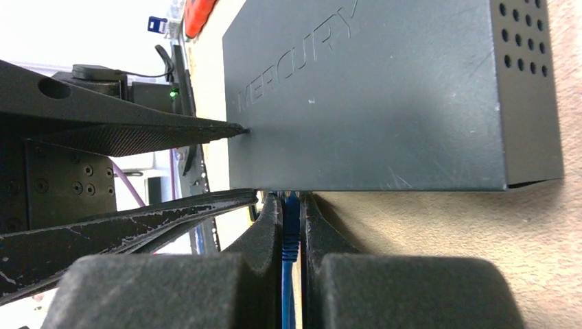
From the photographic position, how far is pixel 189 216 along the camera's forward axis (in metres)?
0.129

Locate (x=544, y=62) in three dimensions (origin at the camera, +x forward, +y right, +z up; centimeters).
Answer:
(6.2, 5.3, 2.2)

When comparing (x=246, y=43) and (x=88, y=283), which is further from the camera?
(x=246, y=43)

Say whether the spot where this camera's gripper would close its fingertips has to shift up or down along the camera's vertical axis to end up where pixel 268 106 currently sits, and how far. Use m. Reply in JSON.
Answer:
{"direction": "up", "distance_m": 0.054}

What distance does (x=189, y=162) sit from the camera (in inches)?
15.27

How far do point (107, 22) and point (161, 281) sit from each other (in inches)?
31.12

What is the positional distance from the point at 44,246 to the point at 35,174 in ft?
0.139

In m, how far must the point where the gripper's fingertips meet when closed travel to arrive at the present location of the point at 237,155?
0.050

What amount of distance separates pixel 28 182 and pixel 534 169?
16.5 centimetres

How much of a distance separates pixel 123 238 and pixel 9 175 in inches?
1.91

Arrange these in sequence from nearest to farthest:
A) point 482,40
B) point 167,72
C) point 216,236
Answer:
1. point 482,40
2. point 216,236
3. point 167,72

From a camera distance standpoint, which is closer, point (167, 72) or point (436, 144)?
point (436, 144)

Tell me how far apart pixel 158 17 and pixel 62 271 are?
416mm

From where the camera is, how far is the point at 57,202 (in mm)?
128

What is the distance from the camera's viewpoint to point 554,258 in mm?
66

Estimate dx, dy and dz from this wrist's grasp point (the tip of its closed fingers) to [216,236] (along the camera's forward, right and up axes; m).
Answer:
(0.167, -0.083, -0.046)

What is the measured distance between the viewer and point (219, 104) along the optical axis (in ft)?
0.954

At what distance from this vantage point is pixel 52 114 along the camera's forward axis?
0.339 feet

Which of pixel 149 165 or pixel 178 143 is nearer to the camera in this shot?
pixel 178 143

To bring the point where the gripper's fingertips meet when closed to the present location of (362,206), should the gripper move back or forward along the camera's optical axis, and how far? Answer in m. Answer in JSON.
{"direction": "back", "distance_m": 0.028}

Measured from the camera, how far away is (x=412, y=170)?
67mm

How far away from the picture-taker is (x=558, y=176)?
0.204 ft

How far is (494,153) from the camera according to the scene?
53 mm

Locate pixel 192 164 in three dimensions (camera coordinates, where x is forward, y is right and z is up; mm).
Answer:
(389, -136, 6)

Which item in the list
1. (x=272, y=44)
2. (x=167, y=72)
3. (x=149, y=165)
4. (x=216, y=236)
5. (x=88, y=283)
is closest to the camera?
(x=88, y=283)

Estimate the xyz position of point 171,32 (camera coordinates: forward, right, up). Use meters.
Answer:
(0.430, -0.181, 0.199)
